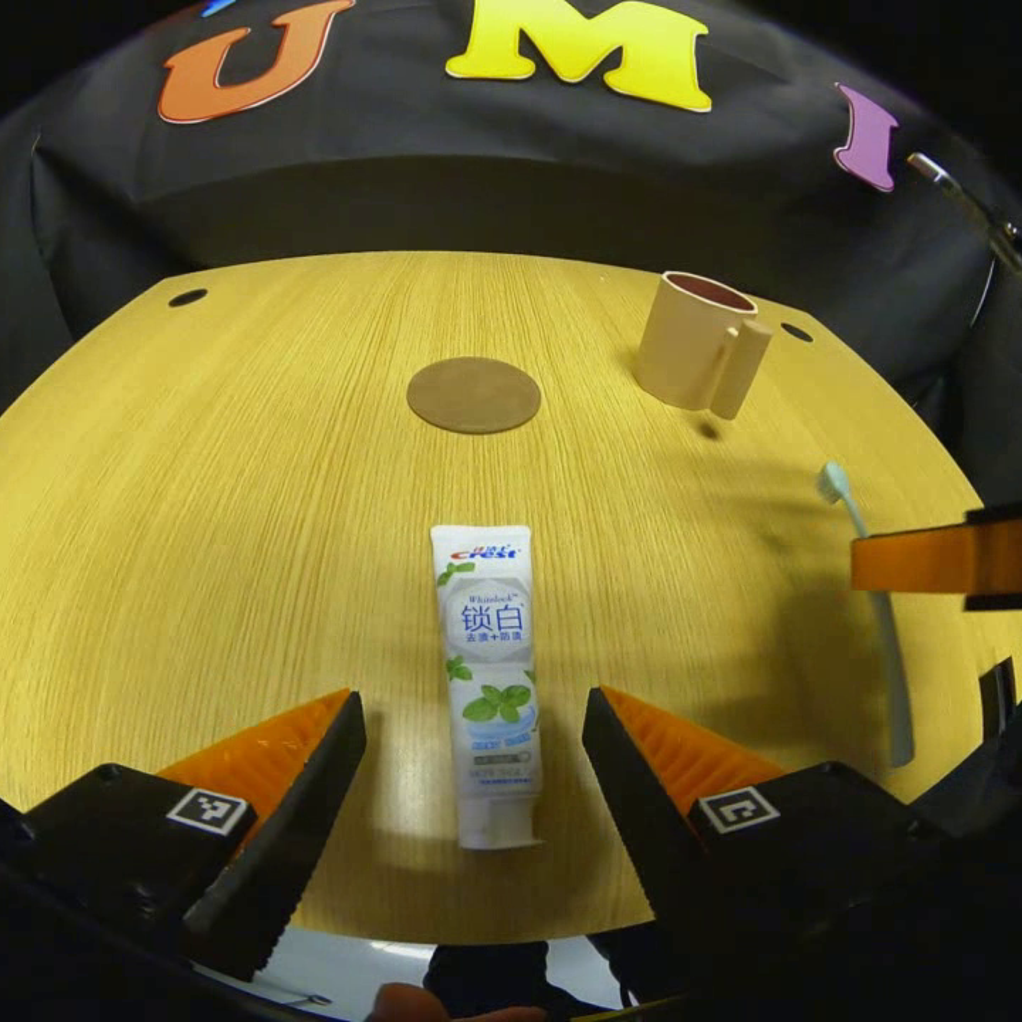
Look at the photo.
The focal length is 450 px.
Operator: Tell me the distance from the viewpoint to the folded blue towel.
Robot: folded blue towel not found
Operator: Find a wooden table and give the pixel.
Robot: column 173, row 540
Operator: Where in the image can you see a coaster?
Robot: column 474, row 395
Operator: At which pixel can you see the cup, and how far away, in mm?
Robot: column 701, row 341, 256 millimeters
